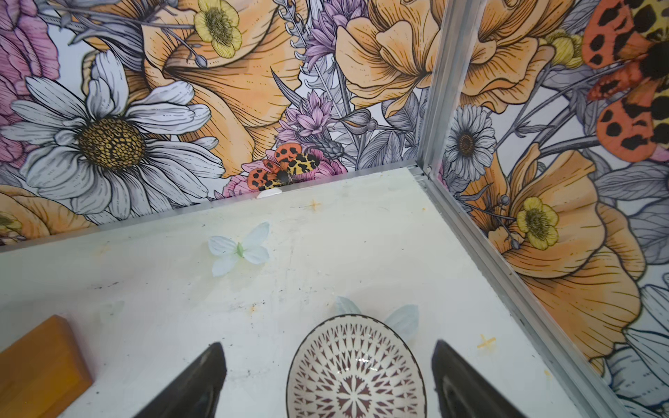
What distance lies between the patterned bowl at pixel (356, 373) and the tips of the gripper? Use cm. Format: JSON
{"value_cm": 17.6}
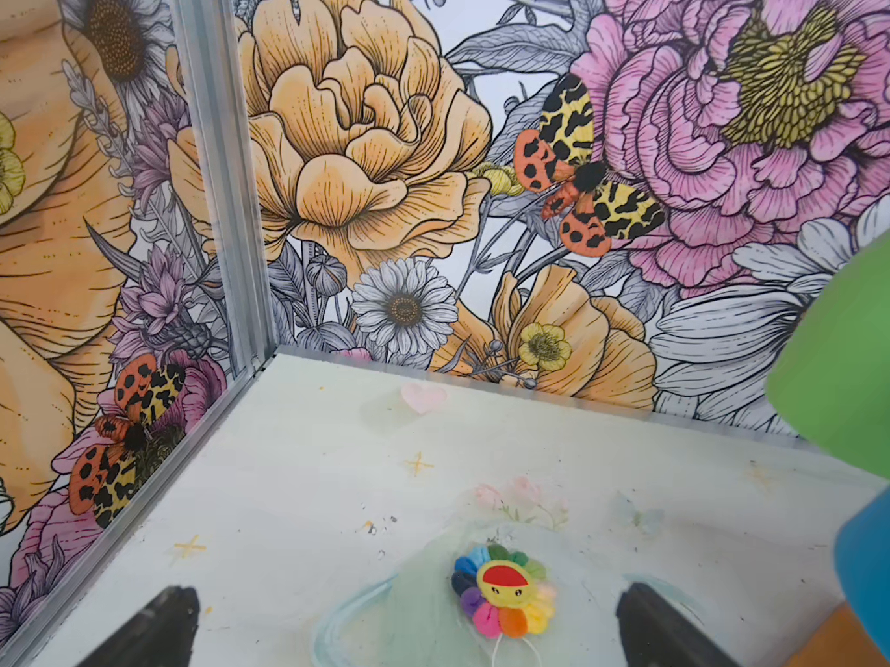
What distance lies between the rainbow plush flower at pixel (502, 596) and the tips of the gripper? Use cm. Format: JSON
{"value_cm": 23.1}
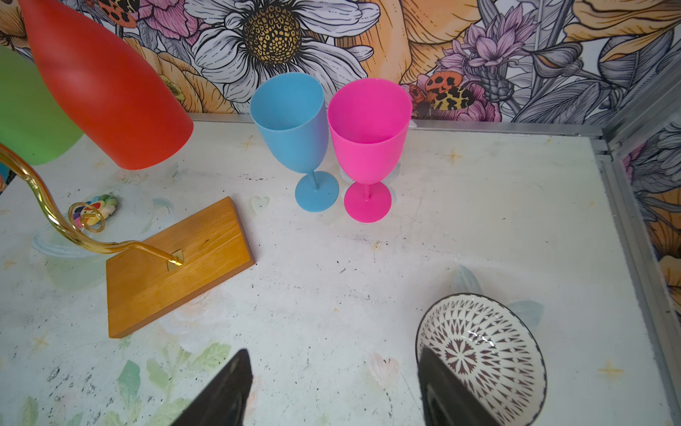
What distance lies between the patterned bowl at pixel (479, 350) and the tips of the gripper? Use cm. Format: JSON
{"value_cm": 25.2}
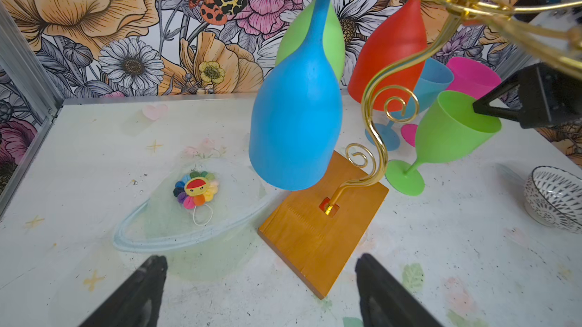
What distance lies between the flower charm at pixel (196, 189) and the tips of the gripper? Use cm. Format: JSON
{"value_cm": 31.3}
